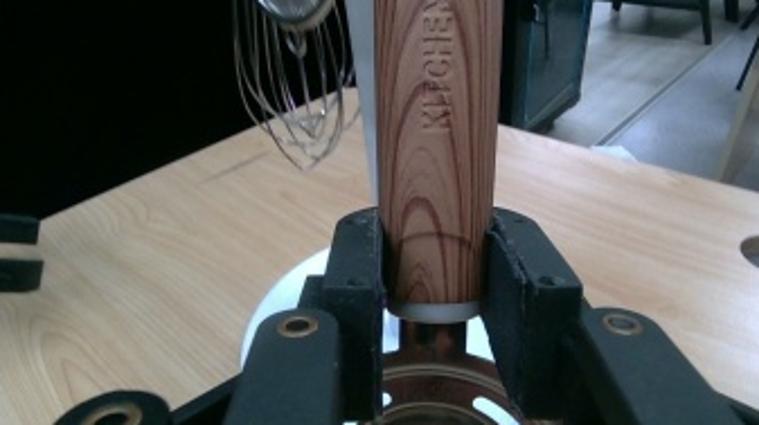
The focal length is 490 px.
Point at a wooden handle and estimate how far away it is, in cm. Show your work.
Pixel: (438, 111)
Endpoints: (376, 143), (493, 145)
Apparent size = √((493 - 376)² + (145 - 143)²) = 117 px
True size ≈ 2.3 cm
Depth = focal length · true size / apparent size = 490 · 2.3 / 117 = 9.6 cm
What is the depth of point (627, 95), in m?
2.33
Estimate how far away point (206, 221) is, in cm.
45.1
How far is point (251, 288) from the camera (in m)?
0.37
